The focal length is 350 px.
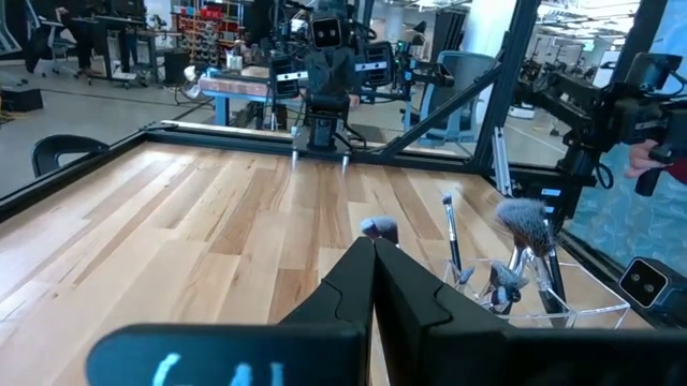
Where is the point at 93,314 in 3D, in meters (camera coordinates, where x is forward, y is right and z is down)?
(0.294, -0.216, 0.101)

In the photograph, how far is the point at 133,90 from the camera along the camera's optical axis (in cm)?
458.4

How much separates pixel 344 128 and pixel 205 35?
4120 mm

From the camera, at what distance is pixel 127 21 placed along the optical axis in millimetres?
4145

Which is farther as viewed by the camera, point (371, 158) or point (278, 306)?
point (371, 158)

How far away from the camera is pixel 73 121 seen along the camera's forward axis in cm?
318.3

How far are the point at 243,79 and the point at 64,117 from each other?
2.705 meters

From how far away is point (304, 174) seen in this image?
2.159ft

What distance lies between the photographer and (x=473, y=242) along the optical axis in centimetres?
49.2

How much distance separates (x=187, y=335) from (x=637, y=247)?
9.113ft

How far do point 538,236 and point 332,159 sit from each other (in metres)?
0.521

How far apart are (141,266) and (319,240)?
0.656 feet

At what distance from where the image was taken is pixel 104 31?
4.180 metres

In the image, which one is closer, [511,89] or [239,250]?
[239,250]

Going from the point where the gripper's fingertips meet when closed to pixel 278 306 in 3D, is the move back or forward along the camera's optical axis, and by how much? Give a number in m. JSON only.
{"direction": "forward", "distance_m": 0.223}

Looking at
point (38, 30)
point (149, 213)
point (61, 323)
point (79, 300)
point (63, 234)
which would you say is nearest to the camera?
point (61, 323)

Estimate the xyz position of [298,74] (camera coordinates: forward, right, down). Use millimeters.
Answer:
(545, -74, -192)

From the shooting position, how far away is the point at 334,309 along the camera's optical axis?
0.204ft

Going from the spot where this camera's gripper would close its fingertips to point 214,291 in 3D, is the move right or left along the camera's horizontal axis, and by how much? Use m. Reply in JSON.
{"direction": "left", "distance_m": 0.140}

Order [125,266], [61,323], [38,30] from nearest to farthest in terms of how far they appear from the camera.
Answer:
[61,323], [125,266], [38,30]

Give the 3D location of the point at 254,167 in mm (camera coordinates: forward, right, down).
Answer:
(656, -172, -55)

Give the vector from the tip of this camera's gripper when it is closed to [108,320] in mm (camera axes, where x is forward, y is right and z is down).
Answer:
(182, -211, 85)

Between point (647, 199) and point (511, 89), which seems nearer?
point (511, 89)

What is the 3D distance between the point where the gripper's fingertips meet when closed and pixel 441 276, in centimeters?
32.6

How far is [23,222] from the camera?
403 mm

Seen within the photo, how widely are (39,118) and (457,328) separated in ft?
14.051

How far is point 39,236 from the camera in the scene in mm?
382
